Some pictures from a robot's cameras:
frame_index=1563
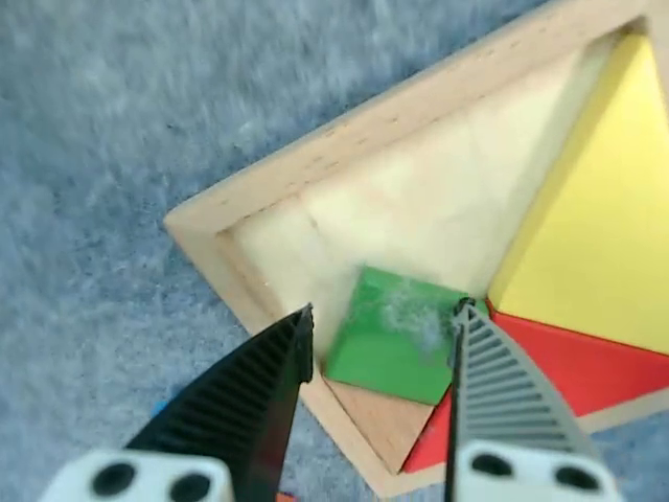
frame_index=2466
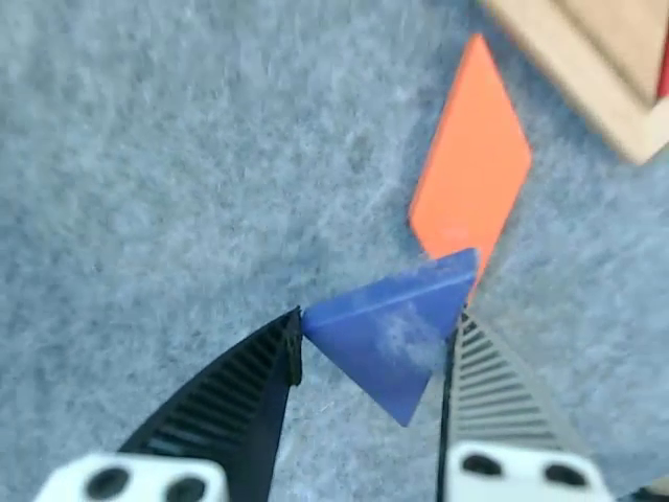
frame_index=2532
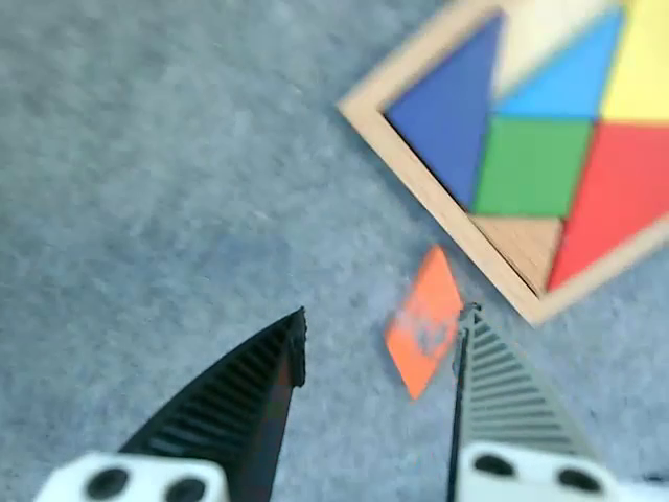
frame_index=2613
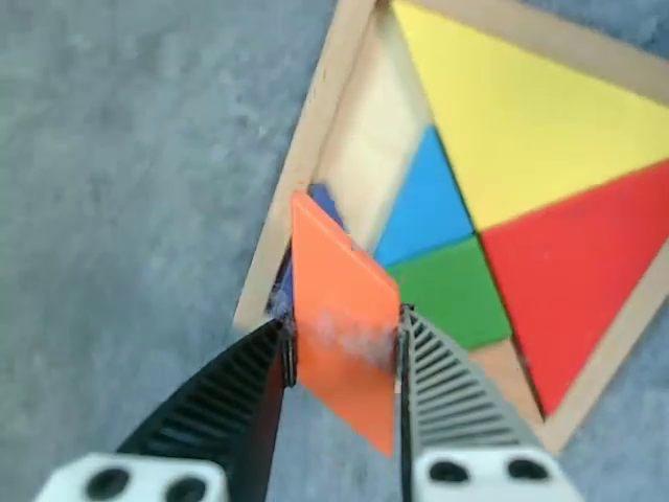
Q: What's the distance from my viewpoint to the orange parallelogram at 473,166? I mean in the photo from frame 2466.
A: about 12.4 cm
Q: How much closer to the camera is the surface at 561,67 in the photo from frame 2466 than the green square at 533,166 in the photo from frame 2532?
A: 5.1 cm
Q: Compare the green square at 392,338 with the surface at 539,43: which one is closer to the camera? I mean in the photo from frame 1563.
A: the surface at 539,43
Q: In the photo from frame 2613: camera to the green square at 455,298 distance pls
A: about 14.8 cm
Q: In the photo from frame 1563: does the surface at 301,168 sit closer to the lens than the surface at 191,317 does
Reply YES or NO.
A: YES
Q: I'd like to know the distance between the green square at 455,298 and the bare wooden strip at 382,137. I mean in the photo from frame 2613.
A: about 5.5 cm
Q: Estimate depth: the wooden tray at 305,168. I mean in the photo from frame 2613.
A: about 14.4 cm
